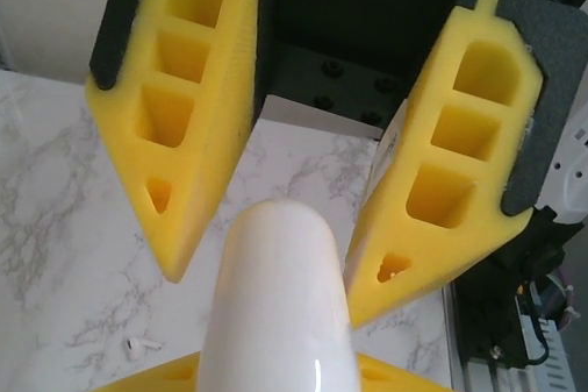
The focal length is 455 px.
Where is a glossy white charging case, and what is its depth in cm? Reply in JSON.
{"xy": [272, 367], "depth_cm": 5.9}
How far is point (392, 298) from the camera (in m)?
0.08
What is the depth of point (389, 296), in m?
0.08
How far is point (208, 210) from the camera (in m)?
0.10
